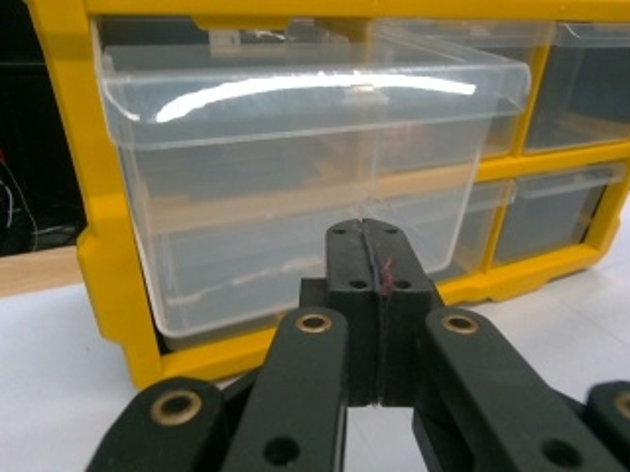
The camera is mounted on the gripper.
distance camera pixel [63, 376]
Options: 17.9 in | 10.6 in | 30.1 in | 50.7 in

10.6 in

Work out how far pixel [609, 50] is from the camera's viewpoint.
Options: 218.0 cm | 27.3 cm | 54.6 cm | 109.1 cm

27.3 cm

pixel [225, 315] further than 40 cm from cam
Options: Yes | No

No

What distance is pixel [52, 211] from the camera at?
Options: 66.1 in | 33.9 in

66.1 in

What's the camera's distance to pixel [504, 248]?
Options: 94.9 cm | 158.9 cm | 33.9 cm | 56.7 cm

33.9 cm

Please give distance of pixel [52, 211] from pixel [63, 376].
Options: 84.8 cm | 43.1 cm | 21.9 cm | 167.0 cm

167.0 cm

